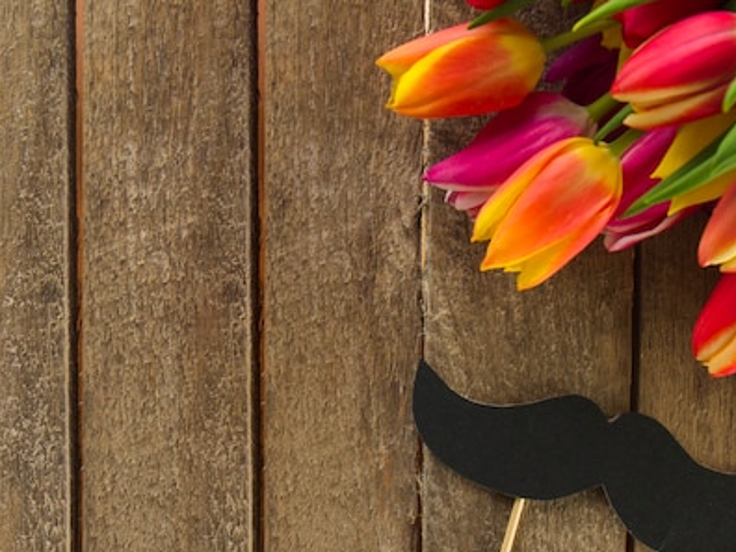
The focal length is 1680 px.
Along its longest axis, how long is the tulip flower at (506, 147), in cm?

5.3cm.

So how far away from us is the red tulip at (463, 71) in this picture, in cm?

55.0cm.

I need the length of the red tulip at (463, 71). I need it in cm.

5.1cm.

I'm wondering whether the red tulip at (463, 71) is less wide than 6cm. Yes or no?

Yes.

